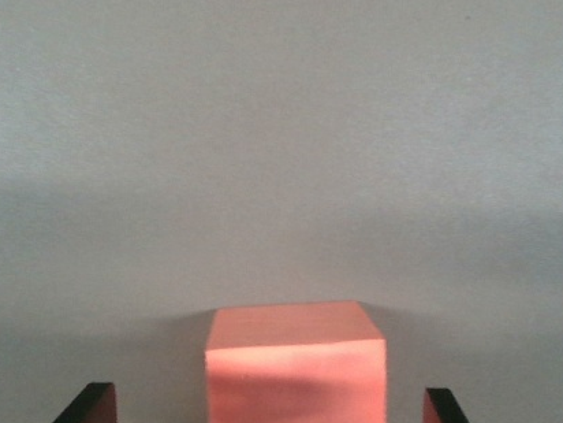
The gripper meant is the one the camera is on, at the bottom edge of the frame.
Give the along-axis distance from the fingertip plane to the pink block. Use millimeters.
Along the gripper's pointing direction, the pink block lies ahead of the fingertips by 14 millimeters.
